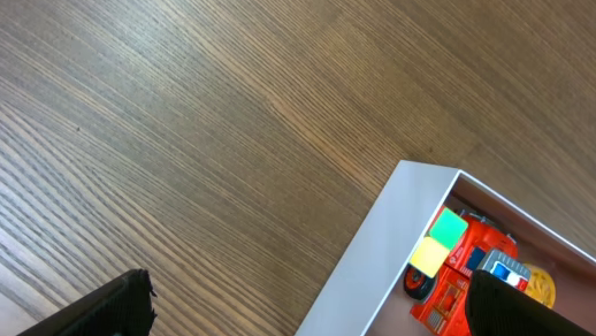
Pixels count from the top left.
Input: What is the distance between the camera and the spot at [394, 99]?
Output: Approx. 31.2 centimeters
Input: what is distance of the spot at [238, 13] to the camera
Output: Approx. 29.0 centimeters
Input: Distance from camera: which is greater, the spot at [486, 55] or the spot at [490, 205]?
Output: The spot at [486, 55]
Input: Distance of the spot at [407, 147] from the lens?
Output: Approx. 31.7 centimeters
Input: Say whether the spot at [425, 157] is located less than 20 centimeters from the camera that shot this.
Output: No
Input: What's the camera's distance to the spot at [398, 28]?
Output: Approx. 30.8 centimeters
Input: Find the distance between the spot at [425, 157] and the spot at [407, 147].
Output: Approx. 1.8 centimeters
